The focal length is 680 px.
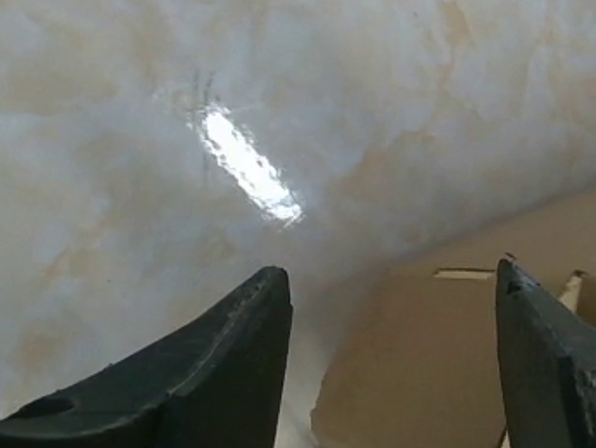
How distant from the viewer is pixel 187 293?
0.738 feet

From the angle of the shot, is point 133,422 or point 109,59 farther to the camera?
point 109,59

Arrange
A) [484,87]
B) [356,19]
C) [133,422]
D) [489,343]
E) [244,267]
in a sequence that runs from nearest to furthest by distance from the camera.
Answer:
[133,422] < [489,343] < [244,267] < [356,19] < [484,87]

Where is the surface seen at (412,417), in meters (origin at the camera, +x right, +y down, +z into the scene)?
(0.028, 0.048, 0.166)

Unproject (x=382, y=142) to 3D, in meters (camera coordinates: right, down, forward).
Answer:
(0.033, -0.031, 0.256)

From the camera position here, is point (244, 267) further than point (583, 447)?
Yes

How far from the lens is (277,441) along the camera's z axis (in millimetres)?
236

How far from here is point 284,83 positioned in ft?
0.790

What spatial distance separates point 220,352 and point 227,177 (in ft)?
0.452

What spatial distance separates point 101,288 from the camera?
21.5cm

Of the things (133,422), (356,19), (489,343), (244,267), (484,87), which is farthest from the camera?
(484,87)

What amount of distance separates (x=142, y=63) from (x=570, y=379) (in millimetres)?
176

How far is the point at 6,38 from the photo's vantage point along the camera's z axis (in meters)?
0.206

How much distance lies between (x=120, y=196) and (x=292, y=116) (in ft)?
0.214

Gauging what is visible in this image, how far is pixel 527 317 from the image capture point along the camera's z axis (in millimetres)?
108

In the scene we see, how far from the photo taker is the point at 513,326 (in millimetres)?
119

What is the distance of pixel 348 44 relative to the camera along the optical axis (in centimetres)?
25.1

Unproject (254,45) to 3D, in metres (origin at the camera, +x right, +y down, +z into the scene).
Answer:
(-0.015, -0.062, 0.237)

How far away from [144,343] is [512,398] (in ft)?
0.426

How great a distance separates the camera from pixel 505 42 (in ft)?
0.929

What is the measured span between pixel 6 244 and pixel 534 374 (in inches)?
6.23

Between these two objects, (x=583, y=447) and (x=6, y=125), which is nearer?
(x=583, y=447)

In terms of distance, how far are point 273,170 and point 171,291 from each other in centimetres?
5.3
